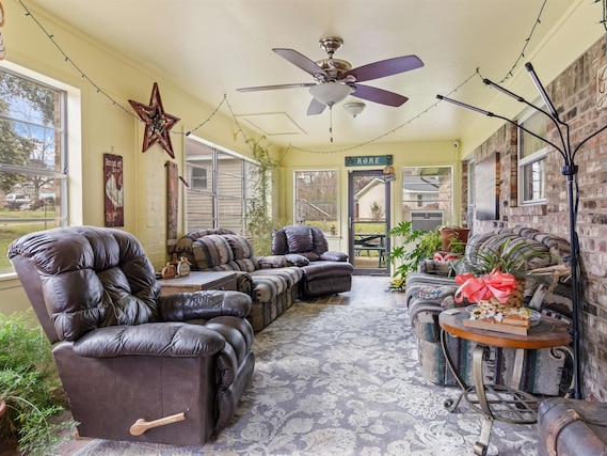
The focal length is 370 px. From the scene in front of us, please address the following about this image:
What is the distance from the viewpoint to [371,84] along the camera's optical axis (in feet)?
12.6

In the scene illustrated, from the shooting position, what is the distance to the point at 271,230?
6.29m

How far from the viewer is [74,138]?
2837 mm

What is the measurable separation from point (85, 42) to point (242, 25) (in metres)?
1.24

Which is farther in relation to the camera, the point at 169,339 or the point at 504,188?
the point at 504,188

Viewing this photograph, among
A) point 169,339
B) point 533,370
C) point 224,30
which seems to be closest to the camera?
point 169,339

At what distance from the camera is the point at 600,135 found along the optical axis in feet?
6.59

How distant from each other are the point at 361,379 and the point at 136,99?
120 inches

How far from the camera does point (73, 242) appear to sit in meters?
1.92

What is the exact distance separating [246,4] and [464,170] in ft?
17.3

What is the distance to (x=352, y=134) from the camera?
20.0ft

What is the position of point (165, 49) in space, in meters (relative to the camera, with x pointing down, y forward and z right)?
(-1.47, 3.06, -1.13)

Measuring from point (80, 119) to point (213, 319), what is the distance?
1.89 m

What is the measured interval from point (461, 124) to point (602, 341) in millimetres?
4288

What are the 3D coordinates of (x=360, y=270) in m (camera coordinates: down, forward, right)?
(0.84, 7.20, 1.11)

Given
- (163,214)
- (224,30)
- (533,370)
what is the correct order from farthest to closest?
(163,214)
(224,30)
(533,370)

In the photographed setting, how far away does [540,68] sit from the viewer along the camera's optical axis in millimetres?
2979

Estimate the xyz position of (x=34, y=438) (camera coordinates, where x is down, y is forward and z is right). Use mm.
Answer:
(990, 1758, -1265)

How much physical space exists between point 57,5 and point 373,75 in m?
2.16

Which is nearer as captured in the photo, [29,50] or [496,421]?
[496,421]

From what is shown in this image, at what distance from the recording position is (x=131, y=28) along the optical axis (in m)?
2.72

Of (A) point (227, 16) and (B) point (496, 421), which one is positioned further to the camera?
(A) point (227, 16)

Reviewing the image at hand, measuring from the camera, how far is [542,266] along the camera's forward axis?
2.28 m
